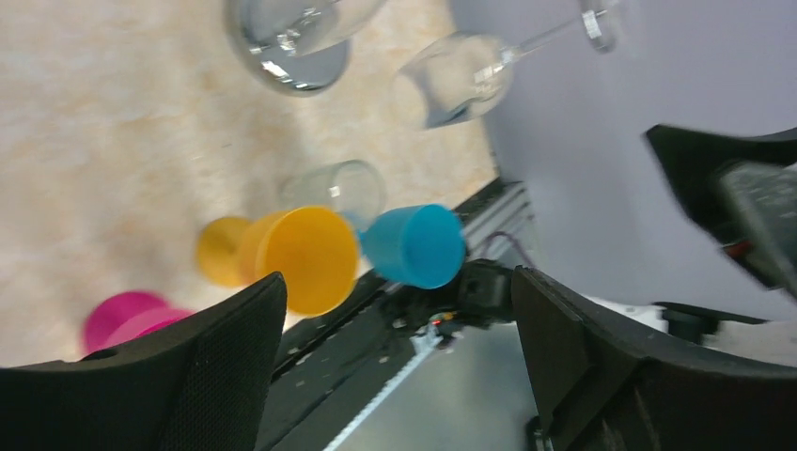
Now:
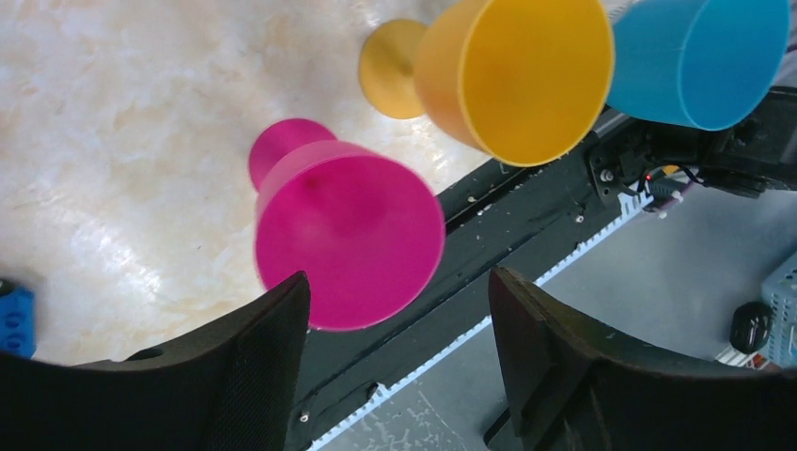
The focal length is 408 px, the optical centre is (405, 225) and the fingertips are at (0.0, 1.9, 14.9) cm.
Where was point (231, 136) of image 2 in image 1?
[67, 308]
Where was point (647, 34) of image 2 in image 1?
[382, 235]
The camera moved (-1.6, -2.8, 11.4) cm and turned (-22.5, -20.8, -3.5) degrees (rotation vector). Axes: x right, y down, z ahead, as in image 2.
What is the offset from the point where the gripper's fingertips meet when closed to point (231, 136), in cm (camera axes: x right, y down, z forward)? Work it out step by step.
Match in image 1: (67, 308)
Lens distortion: small, but there's too little parallax to triangulate reliably
Estimated depth ≈ 29.2 cm
Right of the camera = (x - centre x) * depth / focal length = (231 - 405) * 29.2 / 408 = -12.5 cm
Down from the camera = (y - centre y) * depth / focal length = (136 - 225) * 29.2 / 408 = -6.4 cm
Offset = (right, down, depth) - fingertips = (-12.5, -6.4, 29.2) - (0.0, 1.9, 14.9) = (-12.5, -8.3, 14.3) cm
Would closing now pinch that exact spot? no
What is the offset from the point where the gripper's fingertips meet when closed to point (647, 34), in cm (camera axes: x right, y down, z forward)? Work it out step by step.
Match in image 1: (382, 235)
Lens distortion: small
With the camera's turn undone = (382, 235) rotated by (22.5, 20.8, 3.5) degrees = (545, 65)
Shift in x = 545 - 647 = -102 px
Pixels from centre = 545 - 405 = 140 px
Depth = (focal length * move right - pixels from centre * move ahead) / shift = (408 * (-1.6) - 140 * 11.4) / (-102) = (-652.8 - 1596) / (-102) = -2248.8 / (-102) = 22.0 cm
Right of the camera ≈ 13.2 cm
Down from the camera ≈ -10.5 cm
Offset = (right, down, depth) - fingertips = (13.2, -10.5, 22.0) - (0.0, 1.9, 14.9) = (13.2, -12.4, 7.1) cm
Would closing now pinch that exact spot? no
